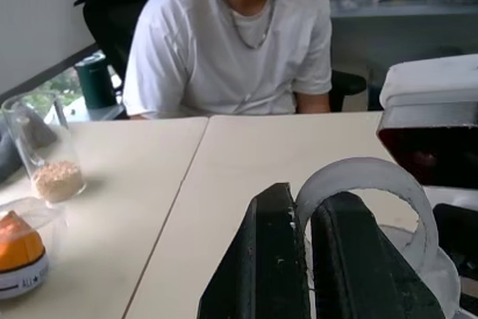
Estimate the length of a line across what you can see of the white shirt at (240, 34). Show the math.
Physical size ≈ 40.9 cm
Edge pixels: (135, 34), (330, 34)
Apparent size = 330 - 135 = 195 px
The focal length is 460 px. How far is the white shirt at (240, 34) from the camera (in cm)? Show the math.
Distance from the camera = focal length * physical size / apparent size = 460 * 40.9 / 195 = 96.5 cm
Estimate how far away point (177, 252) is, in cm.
45.7
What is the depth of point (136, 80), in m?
0.969
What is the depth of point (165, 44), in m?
0.924
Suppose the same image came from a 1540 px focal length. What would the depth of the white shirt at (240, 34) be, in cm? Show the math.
Distance from the camera = focal length * physical size / apparent size = 1540 * 40.9 / 195 = 323.0 cm
